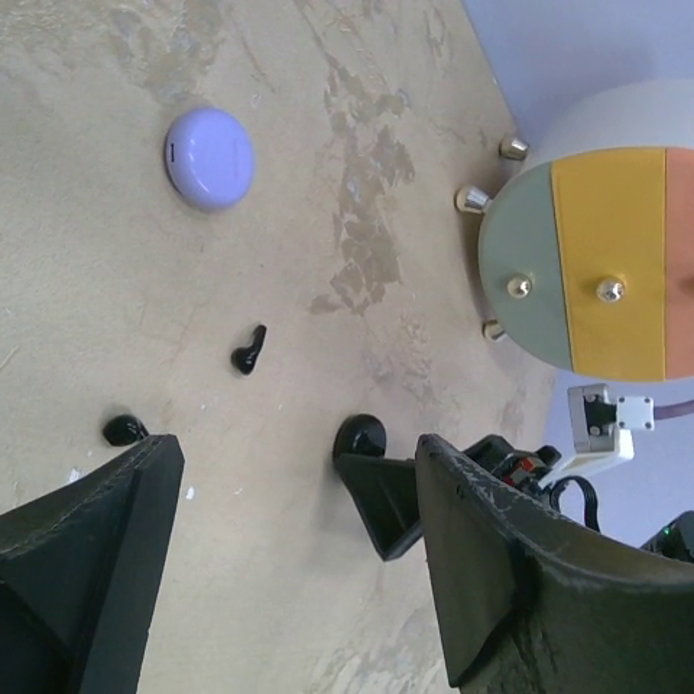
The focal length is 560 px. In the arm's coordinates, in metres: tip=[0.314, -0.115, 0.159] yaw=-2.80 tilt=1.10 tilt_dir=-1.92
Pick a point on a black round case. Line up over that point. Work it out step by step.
Black round case: at (360, 435)
Where the gripper would land: (33, 394)
Error right in the picture ≈ 0.224 m
Error up in the picture ≈ -0.055 m
Picture right, in the arm's axes = (cos(yaw), sin(yaw)) = (cos(-2.80), sin(-2.80)) = (-0.942, -0.335)
Picture up, in the arm's axes = (-sin(yaw), cos(yaw)) = (0.335, -0.942)
Move = error right × picture right + error up × picture up = 0.224 × (-0.942, -0.335) + (-0.055) × (0.335, -0.942) = (-0.229, -0.023) m
Goal = tip + move = (0.314, -0.115) + (-0.229, -0.023) = (0.085, -0.138) m
Distance to move = √((-0.229)² + (-0.023)²) = 0.230 m
Lined up before moving (within 0.02 m)? 0.230 ≥ 0.02, so no
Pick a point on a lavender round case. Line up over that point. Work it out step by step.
Lavender round case: at (210, 156)
Where the gripper would land: (33, 394)
Error right in the picture ≈ 0.076 m
Error up in the picture ≈ 0.110 m
Picture right, in the arm's axes = (cos(yaw), sin(yaw)) = (cos(-2.80), sin(-2.80)) = (-0.942, -0.335)
Picture up, in the arm's axes = (-sin(yaw), cos(yaw)) = (0.335, -0.942)
Move = error right × picture right + error up × picture up = 0.076 × (-0.942, -0.335) + 0.110 × (0.335, -0.942) = (-0.035, -0.129) m
Goal = tip + move = (0.314, -0.115) + (-0.035, -0.129) = (0.279, -0.244) m
Distance to move = √((-0.035)² + (-0.129)²) = 0.134 m
Lined up before moving (within 0.02 m)? 0.134 ≥ 0.02, so no
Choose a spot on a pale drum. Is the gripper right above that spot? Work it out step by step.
Pale drum: at (628, 246)
Where the gripper would land: (33, 394)
Error right in the picture ≈ 0.397 m
Error up in the picture ≈ 0.087 m
Picture right, in the arm's axes = (cos(yaw), sin(yaw)) = (cos(-2.80), sin(-2.80)) = (-0.942, -0.335)
Picture up, in the arm's axes = (-sin(yaw), cos(yaw)) = (0.335, -0.942)
Move = error right × picture right + error up × picture up = 0.397 × (-0.942, -0.335) + 0.087 × (0.335, -0.942) = (-0.345, -0.215) m
Goal = tip + move = (0.314, -0.115) + (-0.345, -0.215) = (-0.031, -0.330) m
Distance to move = √((-0.345)² + (-0.215)²) = 0.407 m
Lined up (within 0.02 m)? 0.407 ≥ 0.02, so no
